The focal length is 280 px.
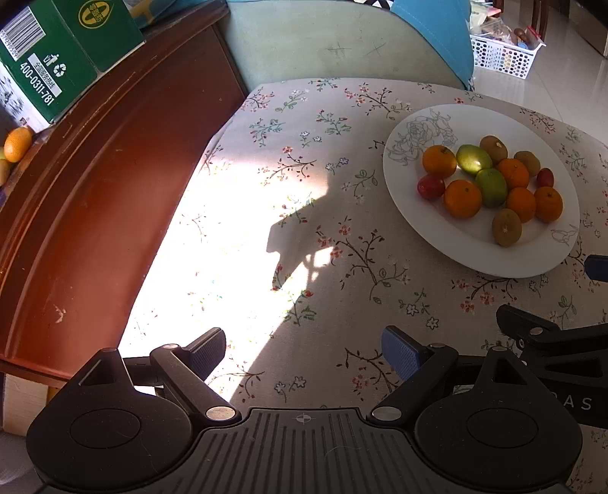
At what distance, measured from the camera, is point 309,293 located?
8.70 inches

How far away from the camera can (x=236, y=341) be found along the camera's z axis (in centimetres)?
21.7

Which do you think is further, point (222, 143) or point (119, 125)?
point (222, 143)

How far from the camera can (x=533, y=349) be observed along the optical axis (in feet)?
0.323

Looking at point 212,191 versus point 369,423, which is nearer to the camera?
point 369,423

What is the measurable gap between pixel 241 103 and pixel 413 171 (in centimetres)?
28.1

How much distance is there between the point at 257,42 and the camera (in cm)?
30.0

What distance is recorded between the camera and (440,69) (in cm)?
26.3

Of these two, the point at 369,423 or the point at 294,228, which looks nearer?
the point at 369,423

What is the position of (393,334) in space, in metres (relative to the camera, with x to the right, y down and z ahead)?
(0.042, 0.034, 0.127)

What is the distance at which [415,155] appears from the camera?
240 millimetres

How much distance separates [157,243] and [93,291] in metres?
0.093

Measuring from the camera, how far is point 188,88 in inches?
10.49

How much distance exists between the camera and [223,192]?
0.287 m

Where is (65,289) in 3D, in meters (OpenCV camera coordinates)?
(-0.210, 0.023, 0.183)

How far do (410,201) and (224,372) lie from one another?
0.670ft

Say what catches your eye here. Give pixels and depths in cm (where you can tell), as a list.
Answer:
- green carton (65, 49)
- oranges (462, 198): 19.4 cm
- dark wooden cabinet (87, 213): 19.4 cm
- orange (17, 143)

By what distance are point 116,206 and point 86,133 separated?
0.267ft
